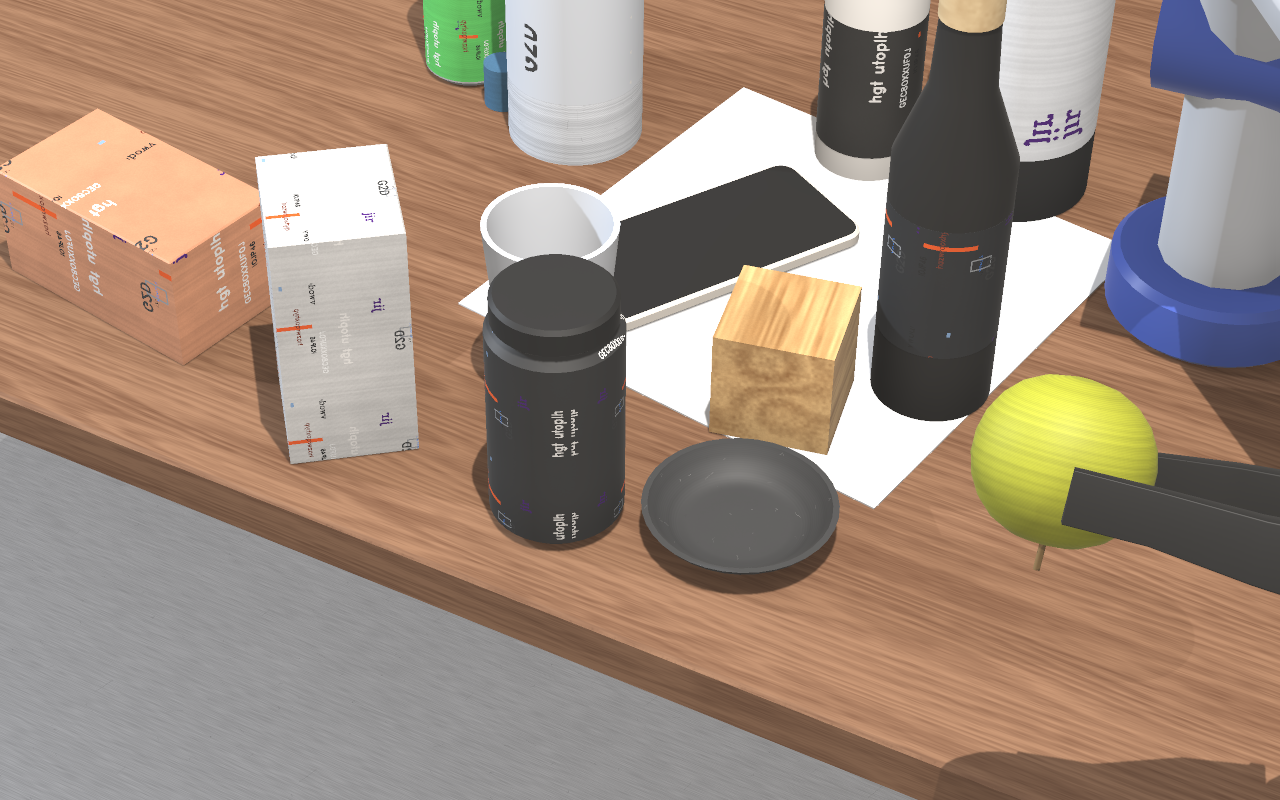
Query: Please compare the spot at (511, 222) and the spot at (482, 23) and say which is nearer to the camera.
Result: the spot at (511, 222)
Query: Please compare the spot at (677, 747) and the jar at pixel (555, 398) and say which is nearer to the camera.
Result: the jar at pixel (555, 398)
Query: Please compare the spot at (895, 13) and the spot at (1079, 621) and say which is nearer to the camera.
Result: the spot at (1079, 621)
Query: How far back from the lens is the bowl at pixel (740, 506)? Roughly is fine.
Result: about 118 cm
